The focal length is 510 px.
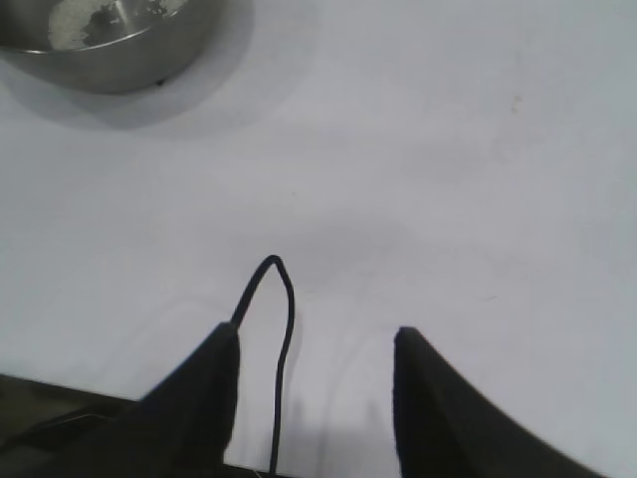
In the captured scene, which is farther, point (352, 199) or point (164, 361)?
point (352, 199)

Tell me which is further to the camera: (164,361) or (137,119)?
(137,119)

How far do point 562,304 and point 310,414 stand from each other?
0.154 m

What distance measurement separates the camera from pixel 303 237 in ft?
0.999

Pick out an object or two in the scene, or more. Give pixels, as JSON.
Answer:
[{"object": "thin black cable", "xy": [284, 350]}]

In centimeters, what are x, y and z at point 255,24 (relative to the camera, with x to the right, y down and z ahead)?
(-4.8, -14.7, 37.0)

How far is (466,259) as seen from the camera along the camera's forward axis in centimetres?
30.0

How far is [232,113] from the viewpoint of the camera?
1.114 ft

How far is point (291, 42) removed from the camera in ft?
1.194

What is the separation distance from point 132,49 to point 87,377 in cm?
18.0

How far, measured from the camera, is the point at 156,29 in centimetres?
28.2

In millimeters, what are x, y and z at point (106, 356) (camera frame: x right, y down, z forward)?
(-115, 69, 276)

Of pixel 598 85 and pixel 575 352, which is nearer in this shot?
pixel 575 352

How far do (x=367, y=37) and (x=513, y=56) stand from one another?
0.337ft

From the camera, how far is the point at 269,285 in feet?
0.960

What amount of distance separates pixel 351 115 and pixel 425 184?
2.71 inches

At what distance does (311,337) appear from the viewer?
0.922 feet

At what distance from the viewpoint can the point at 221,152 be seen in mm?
327
